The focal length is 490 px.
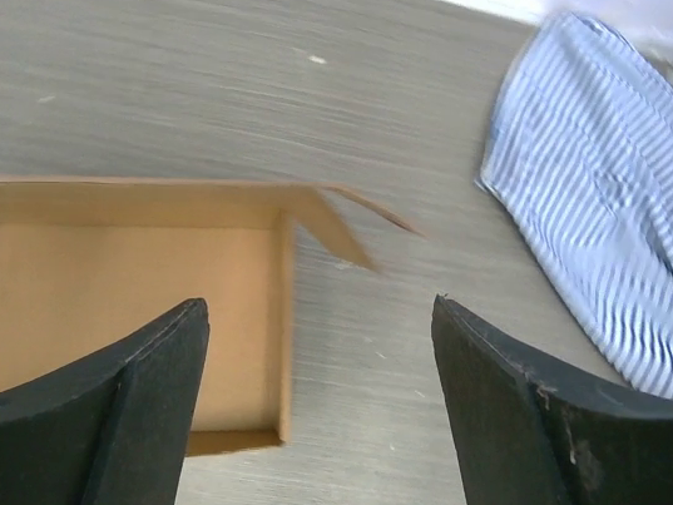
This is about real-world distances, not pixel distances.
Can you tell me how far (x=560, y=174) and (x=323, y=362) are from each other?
304 millimetres

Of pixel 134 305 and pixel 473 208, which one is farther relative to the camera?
pixel 473 208

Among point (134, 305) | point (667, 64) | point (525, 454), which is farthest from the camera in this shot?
point (667, 64)

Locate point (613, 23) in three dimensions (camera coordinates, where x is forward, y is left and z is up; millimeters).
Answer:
(565, -318, 263)

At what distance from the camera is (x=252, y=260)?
44.8 centimetres

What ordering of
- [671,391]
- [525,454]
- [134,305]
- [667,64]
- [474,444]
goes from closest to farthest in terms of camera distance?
[525,454] → [474,444] → [134,305] → [671,391] → [667,64]

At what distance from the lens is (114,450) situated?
0.275ft

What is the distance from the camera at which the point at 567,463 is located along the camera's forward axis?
68 millimetres

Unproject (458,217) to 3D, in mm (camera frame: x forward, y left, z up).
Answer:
(488, -119, 35)

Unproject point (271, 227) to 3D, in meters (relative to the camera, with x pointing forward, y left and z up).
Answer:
(0.452, 0.060, 0.023)

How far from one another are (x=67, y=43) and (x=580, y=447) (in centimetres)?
53.7

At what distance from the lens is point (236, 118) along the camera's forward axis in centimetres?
47.0

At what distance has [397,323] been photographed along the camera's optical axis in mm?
459

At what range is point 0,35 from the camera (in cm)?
44.8

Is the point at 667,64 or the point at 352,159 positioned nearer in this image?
the point at 352,159

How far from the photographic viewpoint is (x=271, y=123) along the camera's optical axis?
47.5 centimetres

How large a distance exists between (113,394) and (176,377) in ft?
0.11

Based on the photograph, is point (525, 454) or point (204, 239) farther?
point (204, 239)

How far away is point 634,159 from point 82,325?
1.834ft

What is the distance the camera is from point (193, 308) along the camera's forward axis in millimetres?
135

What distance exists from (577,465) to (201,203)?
0.33 metres

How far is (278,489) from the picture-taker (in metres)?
0.42

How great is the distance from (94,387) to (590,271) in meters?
0.50
